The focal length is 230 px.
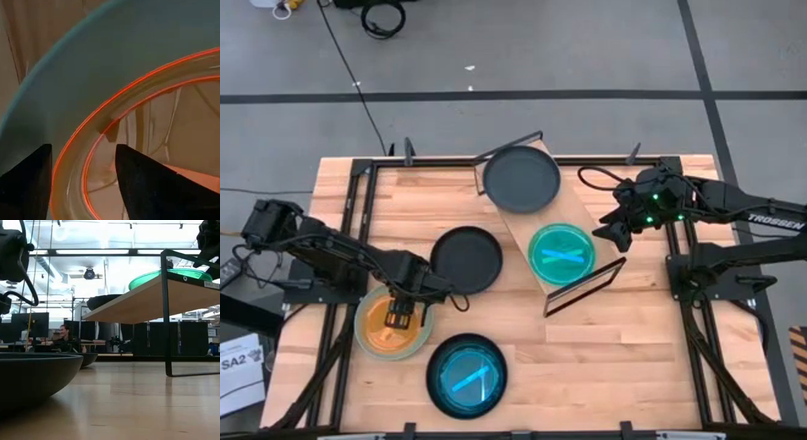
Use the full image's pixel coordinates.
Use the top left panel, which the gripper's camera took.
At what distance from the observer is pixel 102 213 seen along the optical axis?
15.5 cm

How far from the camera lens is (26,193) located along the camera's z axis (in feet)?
0.193

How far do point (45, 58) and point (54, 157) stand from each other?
0.056m

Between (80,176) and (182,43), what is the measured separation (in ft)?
0.290

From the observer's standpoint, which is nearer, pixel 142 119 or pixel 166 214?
pixel 166 214

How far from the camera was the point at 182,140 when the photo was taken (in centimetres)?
13.7

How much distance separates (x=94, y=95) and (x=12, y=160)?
0.059m

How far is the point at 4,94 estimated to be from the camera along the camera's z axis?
0.105 m

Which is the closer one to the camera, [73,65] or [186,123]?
[73,65]

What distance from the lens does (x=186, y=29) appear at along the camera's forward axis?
107 mm

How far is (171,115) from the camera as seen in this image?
128 mm

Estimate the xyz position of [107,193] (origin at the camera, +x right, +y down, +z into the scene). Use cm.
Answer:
(-0.2, 5.2, 14.7)

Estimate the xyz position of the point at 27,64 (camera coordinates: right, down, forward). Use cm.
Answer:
(-3.7, -2.1, 9.9)

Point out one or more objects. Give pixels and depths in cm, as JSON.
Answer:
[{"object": "pale green plate", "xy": [51, 79], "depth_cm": 10.5}]

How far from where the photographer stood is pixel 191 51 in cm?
11.2

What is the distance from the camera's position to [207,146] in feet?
0.467

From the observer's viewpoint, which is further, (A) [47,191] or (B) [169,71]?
(B) [169,71]
